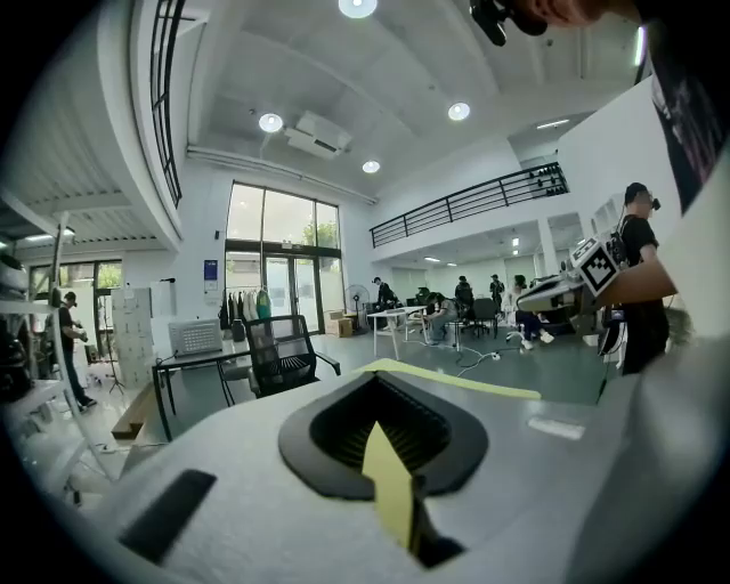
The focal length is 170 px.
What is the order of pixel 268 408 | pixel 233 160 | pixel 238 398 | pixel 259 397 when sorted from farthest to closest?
pixel 233 160
pixel 238 398
pixel 259 397
pixel 268 408

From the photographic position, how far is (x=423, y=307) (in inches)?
130.79

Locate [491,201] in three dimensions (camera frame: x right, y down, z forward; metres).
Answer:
(2.981, -2.169, 3.517)

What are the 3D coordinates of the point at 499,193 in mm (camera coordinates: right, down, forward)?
(3115, -2321, 3319)

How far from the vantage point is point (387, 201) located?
5854 mm

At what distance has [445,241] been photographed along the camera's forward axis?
4.441m

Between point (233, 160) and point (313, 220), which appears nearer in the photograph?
point (233, 160)

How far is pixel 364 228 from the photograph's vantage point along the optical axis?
6.232m

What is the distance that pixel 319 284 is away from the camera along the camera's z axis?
16.503ft

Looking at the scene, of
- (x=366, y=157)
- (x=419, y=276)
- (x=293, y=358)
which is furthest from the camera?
(x=419, y=276)

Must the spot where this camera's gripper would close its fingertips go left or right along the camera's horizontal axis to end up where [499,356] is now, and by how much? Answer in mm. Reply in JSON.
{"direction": "right", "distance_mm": 1772}

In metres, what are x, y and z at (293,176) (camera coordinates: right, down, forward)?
(-2.142, -3.115, 4.058)

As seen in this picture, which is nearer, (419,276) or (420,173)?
(420,173)

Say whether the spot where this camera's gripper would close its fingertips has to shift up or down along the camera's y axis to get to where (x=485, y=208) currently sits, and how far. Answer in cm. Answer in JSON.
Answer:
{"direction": "up", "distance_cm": 209.4}

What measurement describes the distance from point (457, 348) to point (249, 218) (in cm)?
547.3

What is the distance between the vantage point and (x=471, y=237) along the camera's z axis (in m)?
4.181

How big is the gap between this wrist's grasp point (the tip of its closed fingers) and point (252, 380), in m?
1.111

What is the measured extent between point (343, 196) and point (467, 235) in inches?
168.90

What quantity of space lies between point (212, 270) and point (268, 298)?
1.400m

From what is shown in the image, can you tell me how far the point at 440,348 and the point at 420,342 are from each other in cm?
56.8

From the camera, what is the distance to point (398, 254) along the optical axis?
18.468 ft

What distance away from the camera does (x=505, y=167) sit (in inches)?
122.88

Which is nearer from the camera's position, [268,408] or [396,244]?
[268,408]

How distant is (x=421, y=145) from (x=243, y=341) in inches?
257.36

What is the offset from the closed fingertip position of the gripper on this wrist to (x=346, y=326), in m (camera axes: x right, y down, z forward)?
(-0.683, 0.994, 4.490)

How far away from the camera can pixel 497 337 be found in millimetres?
2827

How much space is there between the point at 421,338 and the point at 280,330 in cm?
314.5
